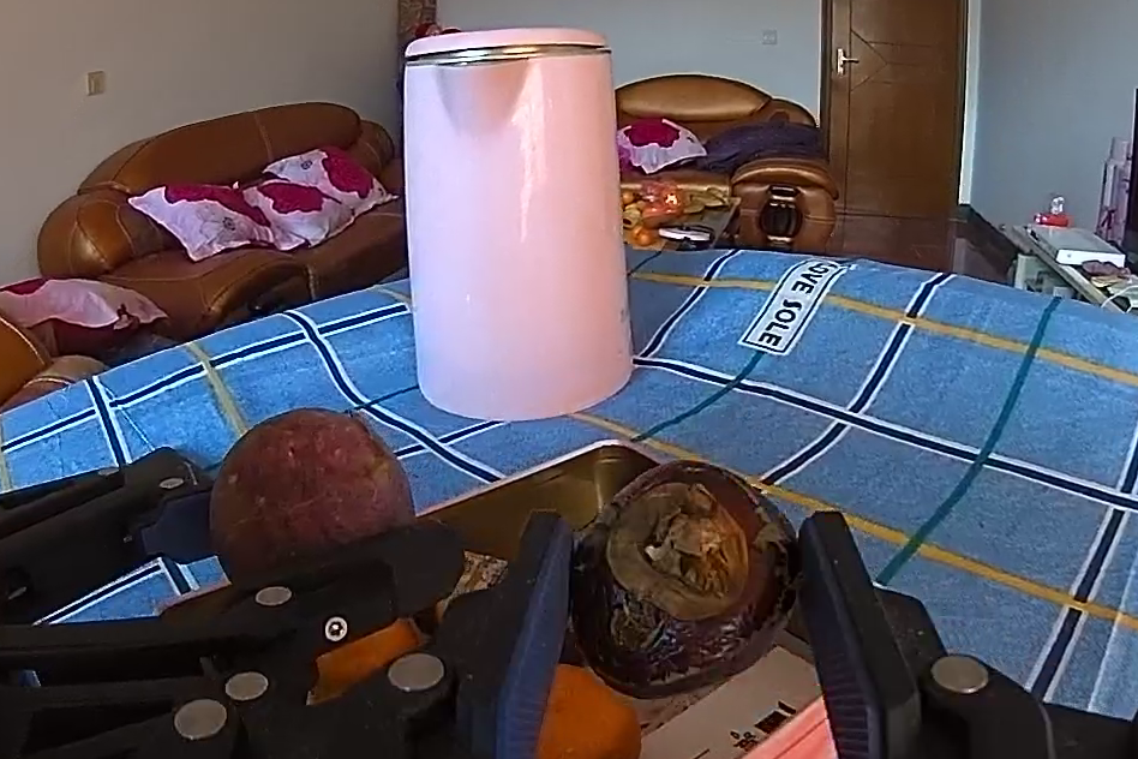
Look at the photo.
If a robot cleared objects in order of distance from the camera, nearest first, would the tall pink kettle located at <521, 308> be cleared before the smaller dark brown fruit located at <307, 480>?
no
If they were matching objects, which would take up fewer pixels in this wrist-camera shot, the smaller dark brown fruit located at <307, 480> or the tall pink kettle located at <521, 308>?
the tall pink kettle
If the smaller dark brown fruit located at <307, 480> were slid straight up to the top edge of the photo, would it still be in the right half?
no
